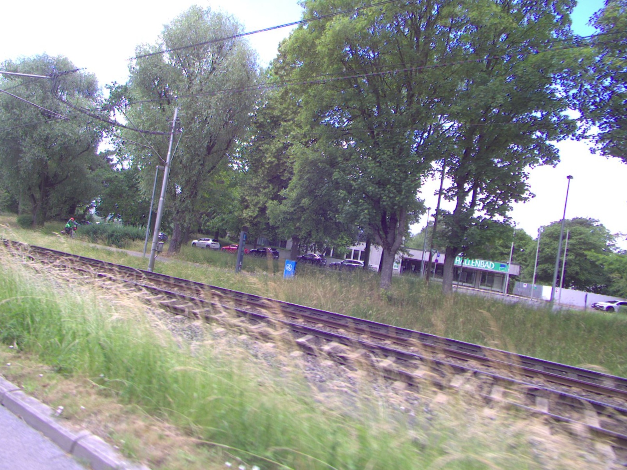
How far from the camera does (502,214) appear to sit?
53.5 feet

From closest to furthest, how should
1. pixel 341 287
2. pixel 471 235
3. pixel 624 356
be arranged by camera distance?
1. pixel 624 356
2. pixel 471 235
3. pixel 341 287

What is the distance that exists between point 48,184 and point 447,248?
42035 mm

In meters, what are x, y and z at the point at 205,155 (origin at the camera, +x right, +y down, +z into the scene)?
(-7.97, -5.60, 28.42)

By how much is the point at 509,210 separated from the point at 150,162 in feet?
76.3

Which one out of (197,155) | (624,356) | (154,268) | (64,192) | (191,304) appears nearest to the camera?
(191,304)

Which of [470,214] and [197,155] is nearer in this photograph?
[470,214]

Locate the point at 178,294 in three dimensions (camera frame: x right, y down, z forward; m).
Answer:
(-4.01, 1.70, 11.32)

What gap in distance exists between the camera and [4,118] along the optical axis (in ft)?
110

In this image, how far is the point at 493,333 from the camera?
47.2 ft

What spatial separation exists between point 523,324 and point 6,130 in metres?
42.1

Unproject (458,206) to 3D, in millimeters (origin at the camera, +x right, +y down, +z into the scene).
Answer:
(6536, -1208, 17733)

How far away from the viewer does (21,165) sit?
1403 inches

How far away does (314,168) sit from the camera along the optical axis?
22.0 metres

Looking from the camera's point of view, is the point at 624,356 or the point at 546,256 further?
the point at 546,256

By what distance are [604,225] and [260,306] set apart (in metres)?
75.2

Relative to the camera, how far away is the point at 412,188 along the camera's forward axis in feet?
51.9

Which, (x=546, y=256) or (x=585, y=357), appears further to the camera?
(x=546, y=256)

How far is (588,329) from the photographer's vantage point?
45.6ft

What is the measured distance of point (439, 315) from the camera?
51.0 feet

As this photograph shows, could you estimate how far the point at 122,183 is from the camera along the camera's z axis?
3691cm

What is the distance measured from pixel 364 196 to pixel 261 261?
14445 mm

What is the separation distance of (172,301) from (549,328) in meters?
12.9
